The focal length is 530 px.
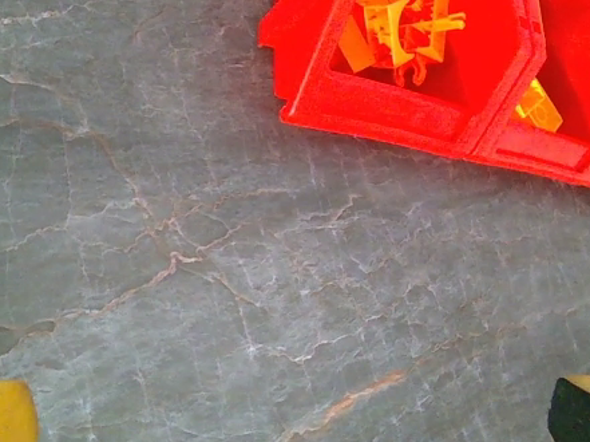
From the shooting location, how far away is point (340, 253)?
0.275 meters

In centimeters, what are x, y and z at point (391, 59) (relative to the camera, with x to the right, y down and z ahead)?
(5.0, -8.3, 27.0)

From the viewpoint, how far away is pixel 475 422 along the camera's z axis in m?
0.299

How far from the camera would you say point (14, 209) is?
0.197 metres

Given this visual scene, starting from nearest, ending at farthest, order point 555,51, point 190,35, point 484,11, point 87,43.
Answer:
1. point 87,43
2. point 190,35
3. point 484,11
4. point 555,51

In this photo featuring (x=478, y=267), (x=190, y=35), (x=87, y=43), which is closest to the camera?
(x=87, y=43)

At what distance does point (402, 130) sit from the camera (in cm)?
27.0

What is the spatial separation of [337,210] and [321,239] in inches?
0.78

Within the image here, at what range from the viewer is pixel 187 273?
0.750ft

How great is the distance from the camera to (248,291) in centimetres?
24.2

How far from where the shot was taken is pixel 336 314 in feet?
0.870

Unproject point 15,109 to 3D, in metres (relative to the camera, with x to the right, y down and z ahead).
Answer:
(-0.112, -0.045, 0.205)

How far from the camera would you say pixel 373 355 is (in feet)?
0.892

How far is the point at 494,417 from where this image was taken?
1.009 feet

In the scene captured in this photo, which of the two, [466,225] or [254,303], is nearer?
[254,303]

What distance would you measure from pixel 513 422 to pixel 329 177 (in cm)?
18.3

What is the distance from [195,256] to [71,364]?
66mm

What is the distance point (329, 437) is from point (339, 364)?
0.109ft

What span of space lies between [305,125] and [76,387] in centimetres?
14.7

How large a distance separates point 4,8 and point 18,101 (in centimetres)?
4.1

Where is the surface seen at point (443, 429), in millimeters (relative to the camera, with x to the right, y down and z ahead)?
(80, 111, 285)

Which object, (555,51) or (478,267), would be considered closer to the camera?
(478,267)
